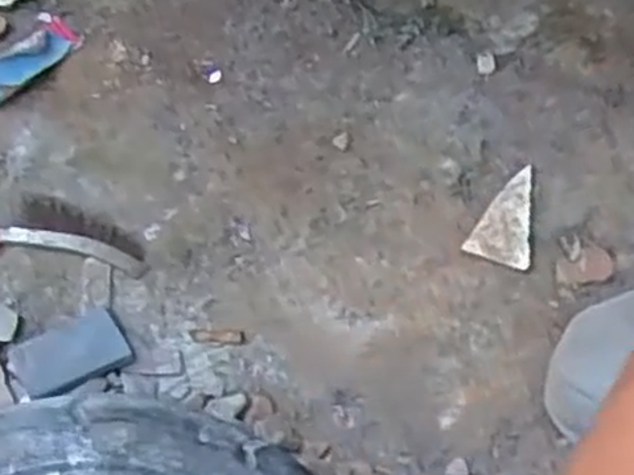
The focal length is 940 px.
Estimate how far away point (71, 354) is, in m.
0.802
